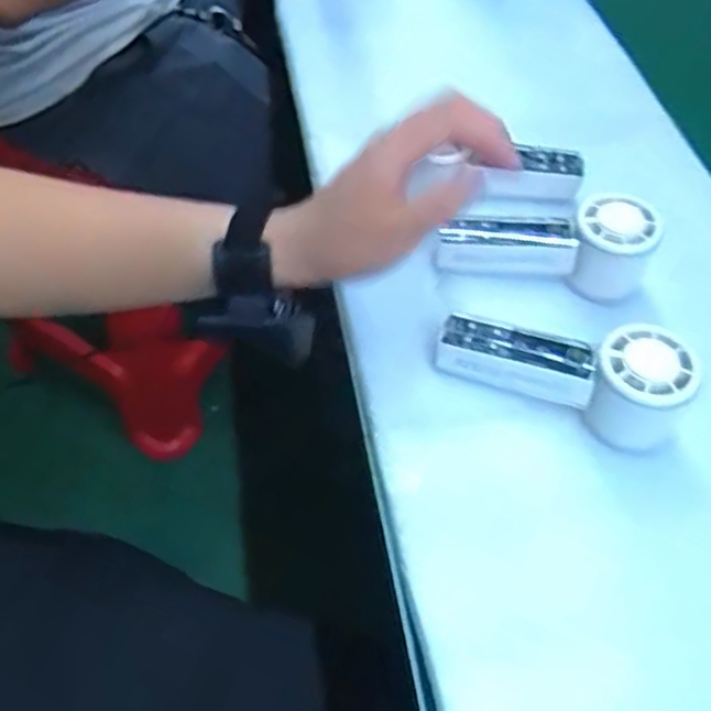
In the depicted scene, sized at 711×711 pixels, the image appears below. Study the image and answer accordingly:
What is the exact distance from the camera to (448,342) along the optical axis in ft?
1.533

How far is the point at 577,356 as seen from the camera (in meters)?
0.455

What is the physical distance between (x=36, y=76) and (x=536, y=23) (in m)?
0.514

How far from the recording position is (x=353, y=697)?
92.7 cm

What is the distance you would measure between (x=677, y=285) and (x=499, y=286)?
13.7 cm

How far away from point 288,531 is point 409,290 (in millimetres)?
802

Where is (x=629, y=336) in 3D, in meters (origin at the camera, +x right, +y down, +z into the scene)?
(0.163, -0.012, 0.445)

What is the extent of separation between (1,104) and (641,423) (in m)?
0.701

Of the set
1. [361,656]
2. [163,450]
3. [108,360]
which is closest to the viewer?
[361,656]

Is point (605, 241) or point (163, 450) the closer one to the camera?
point (605, 241)

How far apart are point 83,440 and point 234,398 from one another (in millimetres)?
259

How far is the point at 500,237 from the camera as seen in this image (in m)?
0.522

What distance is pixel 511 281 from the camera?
1.767 ft

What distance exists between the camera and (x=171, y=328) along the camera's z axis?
1.122m

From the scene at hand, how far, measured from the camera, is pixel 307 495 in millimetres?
1253

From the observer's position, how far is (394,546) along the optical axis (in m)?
0.424

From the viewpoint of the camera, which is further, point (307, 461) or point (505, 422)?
point (307, 461)

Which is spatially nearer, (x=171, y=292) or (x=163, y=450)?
(x=171, y=292)

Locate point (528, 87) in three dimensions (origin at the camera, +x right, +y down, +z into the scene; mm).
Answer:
(169, -261, 706)

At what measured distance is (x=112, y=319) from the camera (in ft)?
3.689

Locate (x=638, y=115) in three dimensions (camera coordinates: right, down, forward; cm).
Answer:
(25.9, -22.0, 66.5)

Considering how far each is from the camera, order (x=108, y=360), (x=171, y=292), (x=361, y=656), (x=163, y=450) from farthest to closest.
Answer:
(x=163, y=450), (x=108, y=360), (x=361, y=656), (x=171, y=292)

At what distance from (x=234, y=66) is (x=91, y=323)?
505 mm
